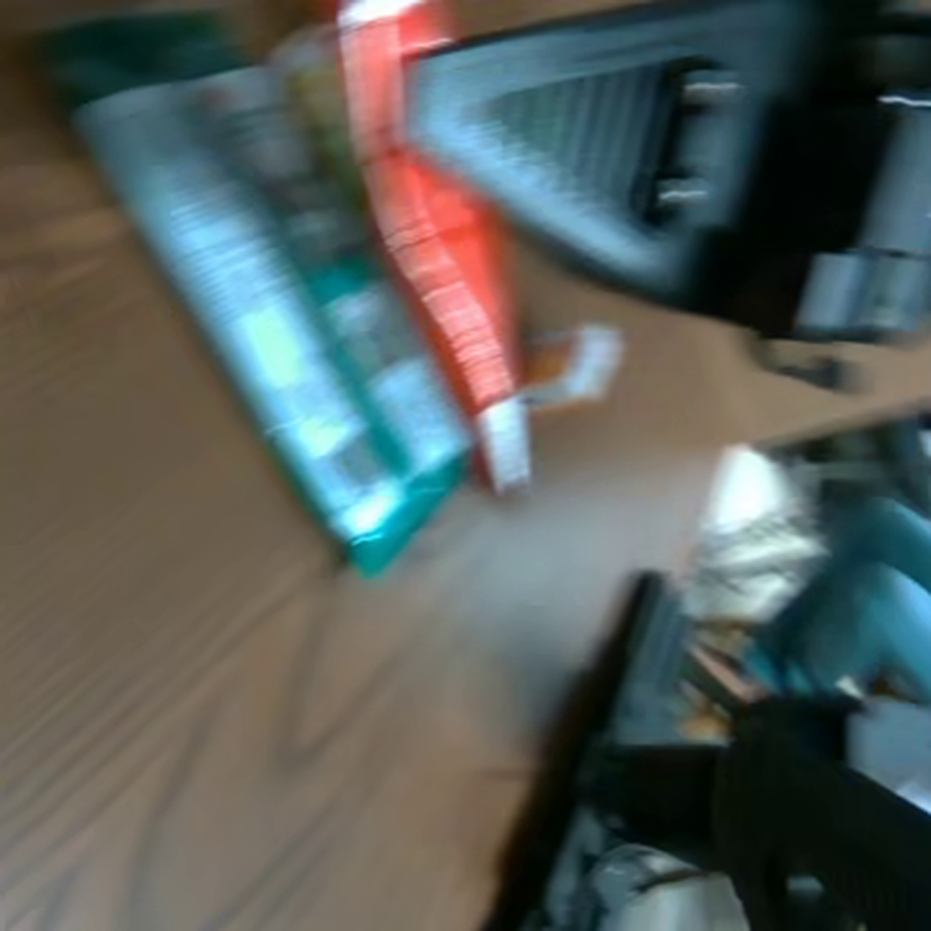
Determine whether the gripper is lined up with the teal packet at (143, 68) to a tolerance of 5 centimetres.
Nope
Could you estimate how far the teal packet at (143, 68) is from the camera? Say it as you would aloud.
Forty-one centimetres
